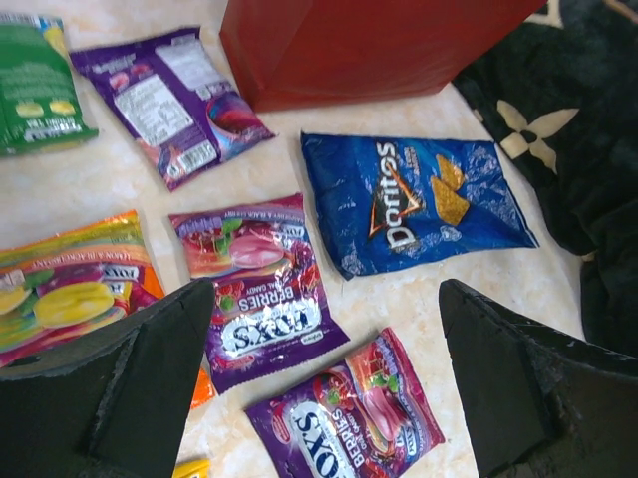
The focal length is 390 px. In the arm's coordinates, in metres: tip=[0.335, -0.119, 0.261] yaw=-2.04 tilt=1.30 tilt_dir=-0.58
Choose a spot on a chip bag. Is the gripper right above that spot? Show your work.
Chip bag: pixel (404, 203)
Where the gripper would land: (234, 355)
Gap right in the picture ≈ 0.188 m
Gap up in the picture ≈ 0.191 m
Picture right, in the arm's axes = (cos(yaw), sin(yaw)) = (cos(-2.04), sin(-2.04)) = (-0.452, -0.892)
Picture up, in the arm's axes = (-sin(yaw), cos(yaw)) = (0.892, -0.452)
Move = gap right * picture right + gap up * picture up = 0.188 * (-0.452, -0.892) + 0.191 * (0.892, -0.452) = (0.085, -0.254) m
Goal = tip + move = (0.335, -0.119) + (0.085, -0.254) = (0.420, -0.373) m
Distance to move = sqrt(0.085^2 + (-0.254)^2) = 0.268 m
Lined up (within 0.02 m)? 0.268 >= 0.02, so no
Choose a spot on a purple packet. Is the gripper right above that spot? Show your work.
Purple packet: pixel (160, 84)
Where the gripper would land: (234, 355)
Gap right in the picture ≈ -0.102 m
Gap up in the picture ≈ 0.248 m
Picture right, in the arm's axes = (cos(yaw), sin(yaw)) = (cos(-2.04), sin(-2.04)) = (-0.452, -0.892)
Picture up, in the arm's axes = (-sin(yaw), cos(yaw)) = (0.892, -0.452)
Move = gap right * picture right + gap up * picture up = -0.102 * (-0.452, -0.892) + 0.248 * (0.892, -0.452) = (0.267, -0.021) m
Goal = tip + move = (0.335, -0.119) + (0.267, -0.021) = (0.602, -0.140) m
Distance to move = sqrt(0.267^2 + (-0.021)^2) = 0.268 m
Lined up (within 0.02 m)? 0.268 >= 0.02, so no
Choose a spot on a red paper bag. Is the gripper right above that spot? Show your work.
Red paper bag: pixel (300, 54)
Where the gripper would land: (234, 355)
Gap right in the picture ≈ 0.019 m
Gap up in the picture ≈ 0.265 m
Picture right, in the arm's axes = (cos(yaw), sin(yaw)) = (cos(-2.04), sin(-2.04)) = (-0.452, -0.892)
Picture up, in the arm's axes = (-sin(yaw), cos(yaw)) = (0.892, -0.452)
Move = gap right * picture right + gap up * picture up = 0.019 * (-0.452, -0.892) + 0.265 * (0.892, -0.452) = (0.228, -0.137) m
Goal = tip + move = (0.335, -0.119) + (0.228, -0.137) = (0.563, -0.256) m
Distance to move = sqrt(0.228^2 + (-0.137)^2) = 0.266 m
Lined up (within 0.02 m)? 0.266 >= 0.02, so no
